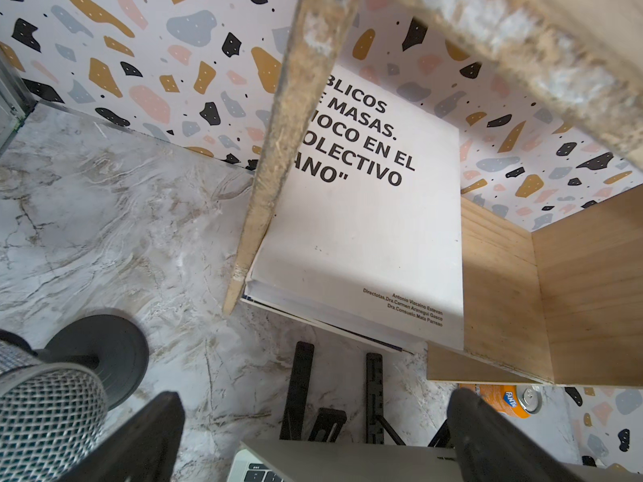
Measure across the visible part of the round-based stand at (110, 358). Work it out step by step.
Real size ≈ 11.0 cm
Edges: (67, 325), (140, 381)
Size in the image = √((140 − 67)² + (381 − 325)²) = 92 px
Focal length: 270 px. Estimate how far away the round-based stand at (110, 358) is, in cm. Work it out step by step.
Depth = focal length × real size ÷ size in the image = 270 × 11.0 ÷ 92 = 32.3 cm
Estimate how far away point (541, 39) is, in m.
0.06
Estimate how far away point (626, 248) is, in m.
0.29
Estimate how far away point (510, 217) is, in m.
0.58
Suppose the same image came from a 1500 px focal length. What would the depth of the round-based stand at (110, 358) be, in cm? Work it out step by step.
Depth = focal length × real size ÷ size in the image = 1500 × 11.0 ÷ 92 = 179.3 cm
